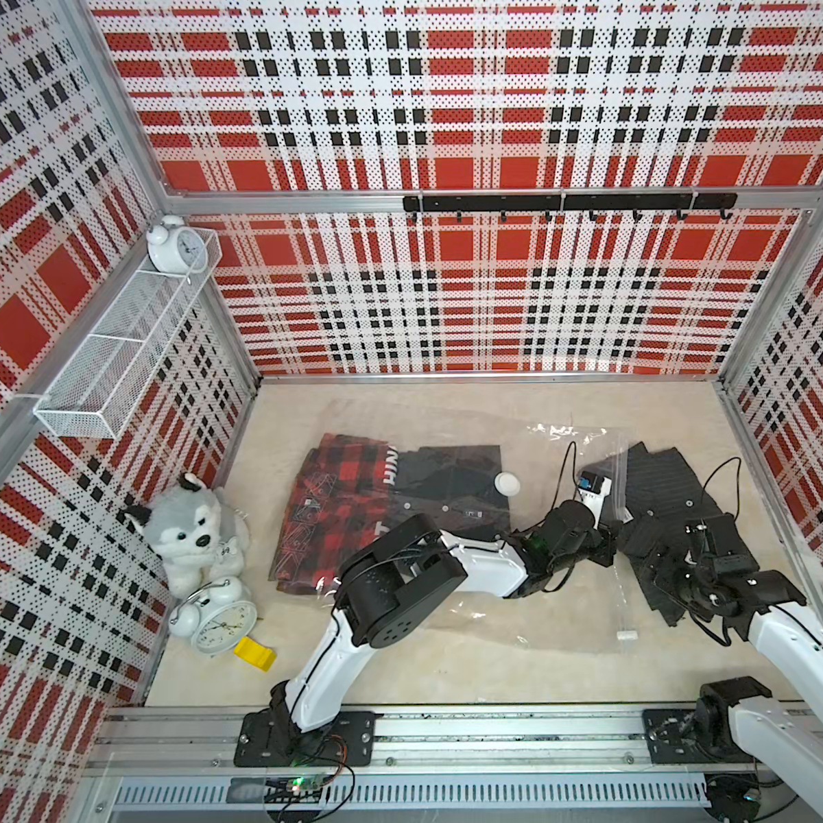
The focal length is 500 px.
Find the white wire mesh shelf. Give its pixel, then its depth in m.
(93, 396), 0.693 m
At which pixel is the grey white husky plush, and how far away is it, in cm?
(198, 538), 78.4 cm
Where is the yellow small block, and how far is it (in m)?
(263, 658), 0.808 m
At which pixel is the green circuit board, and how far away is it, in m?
(306, 784), 0.706 m
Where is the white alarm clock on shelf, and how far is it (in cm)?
(173, 246), 81.0 cm
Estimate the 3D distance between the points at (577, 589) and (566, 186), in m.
0.729
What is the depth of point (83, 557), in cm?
73.5
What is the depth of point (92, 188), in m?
0.761
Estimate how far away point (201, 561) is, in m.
0.845
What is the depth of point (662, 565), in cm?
76.4
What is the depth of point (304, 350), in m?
1.224
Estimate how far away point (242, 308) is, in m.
1.114
